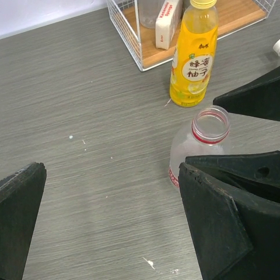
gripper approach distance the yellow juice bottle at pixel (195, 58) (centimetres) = 22
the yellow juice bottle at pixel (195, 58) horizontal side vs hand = right
